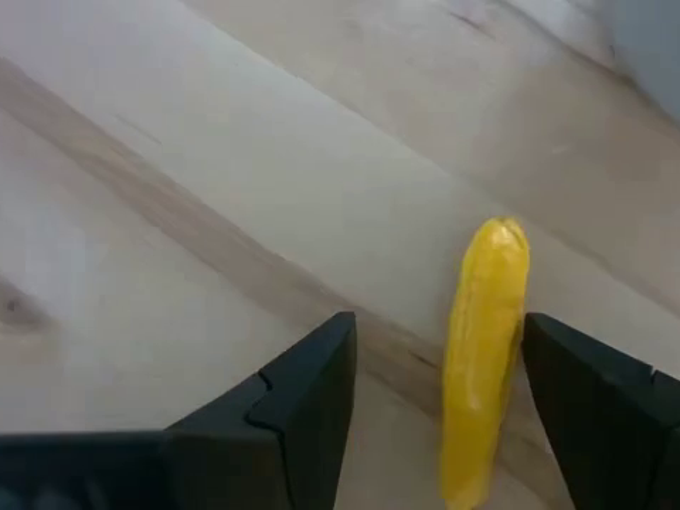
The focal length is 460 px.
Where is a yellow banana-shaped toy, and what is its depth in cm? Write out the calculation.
Position in the image: (488, 310)
Edges: (445, 359), (511, 368)
Apparent size = sqrt((511 - 445)**2 + (368 - 359)**2) = 67 px
Actual size ~ 1.5 cm
Depth = focal length * actual size / apparent size = 460 * 1.5 / 67 = 10.3 cm
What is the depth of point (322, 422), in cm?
7.6
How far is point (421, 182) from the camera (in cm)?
12.2
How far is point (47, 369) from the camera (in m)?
0.11
